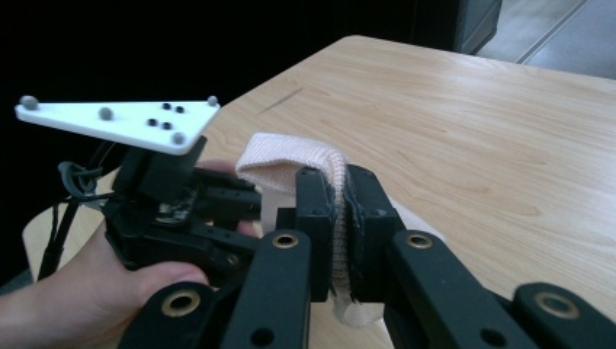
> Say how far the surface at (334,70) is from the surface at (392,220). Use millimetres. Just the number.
474
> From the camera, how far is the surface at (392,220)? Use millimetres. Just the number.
76
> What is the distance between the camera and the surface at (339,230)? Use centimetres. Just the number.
9.0
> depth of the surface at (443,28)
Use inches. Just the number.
53.1
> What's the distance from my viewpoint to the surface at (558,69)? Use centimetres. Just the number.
159.7
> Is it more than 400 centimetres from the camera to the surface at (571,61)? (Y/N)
N
